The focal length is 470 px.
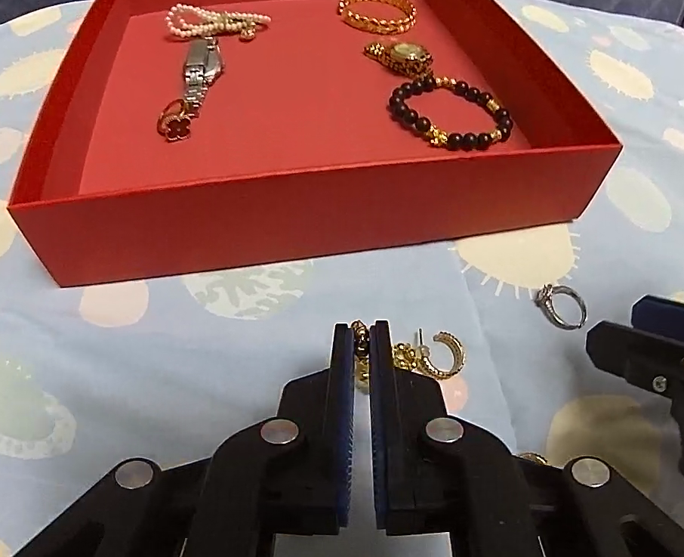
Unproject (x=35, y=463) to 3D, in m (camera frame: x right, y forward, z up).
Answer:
(-0.107, 0.129, -0.068)

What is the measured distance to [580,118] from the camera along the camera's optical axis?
0.19m

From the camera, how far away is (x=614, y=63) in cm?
31.8

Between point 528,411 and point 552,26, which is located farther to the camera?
point 552,26

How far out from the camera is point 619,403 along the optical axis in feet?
0.52

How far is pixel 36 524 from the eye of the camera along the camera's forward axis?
0.385 ft

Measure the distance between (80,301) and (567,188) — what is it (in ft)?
0.68

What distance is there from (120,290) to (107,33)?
0.18 meters

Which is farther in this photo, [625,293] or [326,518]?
[625,293]

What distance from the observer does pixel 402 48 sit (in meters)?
0.25

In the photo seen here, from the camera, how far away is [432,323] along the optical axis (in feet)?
0.58

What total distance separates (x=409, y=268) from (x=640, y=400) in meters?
0.11

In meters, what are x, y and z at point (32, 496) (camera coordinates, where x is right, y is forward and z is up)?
(-0.106, 0.122, -0.078)

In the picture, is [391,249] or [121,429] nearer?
[121,429]

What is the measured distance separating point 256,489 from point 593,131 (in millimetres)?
196

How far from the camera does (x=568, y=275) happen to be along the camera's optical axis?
19.3 cm

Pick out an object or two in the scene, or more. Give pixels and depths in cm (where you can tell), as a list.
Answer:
- pearl strand (215, 20)
- dark beaded bracelet (449, 113)
- silver watch (200, 72): 23.3 cm
- gold hoop earring (449, 355)
- gold watch (400, 57): 24.8 cm
- gold bangle (377, 13)

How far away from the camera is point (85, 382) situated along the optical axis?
5.84 inches
